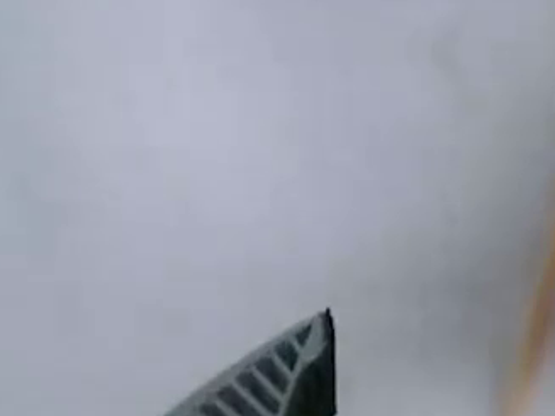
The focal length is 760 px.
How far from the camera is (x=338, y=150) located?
0.491 ft

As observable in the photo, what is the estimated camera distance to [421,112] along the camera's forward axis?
0.143 m

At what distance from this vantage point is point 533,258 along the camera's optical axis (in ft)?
0.455

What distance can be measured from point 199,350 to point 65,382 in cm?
3.4

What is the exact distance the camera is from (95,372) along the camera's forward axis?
0.176 meters

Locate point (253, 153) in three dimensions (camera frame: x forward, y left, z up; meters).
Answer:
(0.156, 0.005, 0.011)

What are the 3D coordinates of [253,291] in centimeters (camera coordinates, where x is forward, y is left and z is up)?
(16.0, 0.5, -1.7)

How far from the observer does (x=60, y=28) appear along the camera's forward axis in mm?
167

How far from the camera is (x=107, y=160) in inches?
6.60

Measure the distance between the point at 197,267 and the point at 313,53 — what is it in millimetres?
50

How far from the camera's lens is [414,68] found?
0.142 meters

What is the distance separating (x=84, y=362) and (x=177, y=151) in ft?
0.172

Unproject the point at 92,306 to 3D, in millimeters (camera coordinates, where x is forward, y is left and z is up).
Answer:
(174, 40, -21)

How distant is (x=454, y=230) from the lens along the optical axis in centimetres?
14.3

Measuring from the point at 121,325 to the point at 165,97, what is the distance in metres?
0.050

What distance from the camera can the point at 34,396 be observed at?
0.182 m

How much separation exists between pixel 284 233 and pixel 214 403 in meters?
0.055

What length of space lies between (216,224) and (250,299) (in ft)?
0.055
